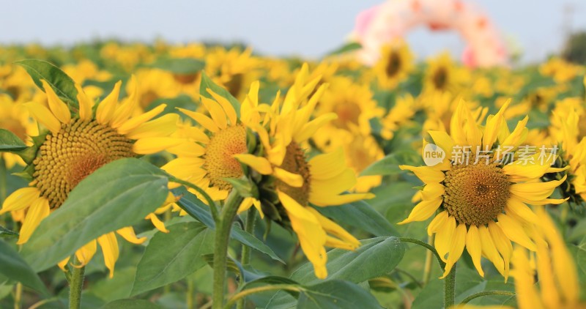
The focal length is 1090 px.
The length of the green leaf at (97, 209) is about 15 centimetres.
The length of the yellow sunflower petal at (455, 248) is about 7 centimetres.
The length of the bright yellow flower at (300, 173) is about 20 centimetres.
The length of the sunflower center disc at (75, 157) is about 10 centimetres.
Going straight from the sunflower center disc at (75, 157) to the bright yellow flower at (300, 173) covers 27 centimetres.
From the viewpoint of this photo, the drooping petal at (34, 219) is 118 centimetres away.
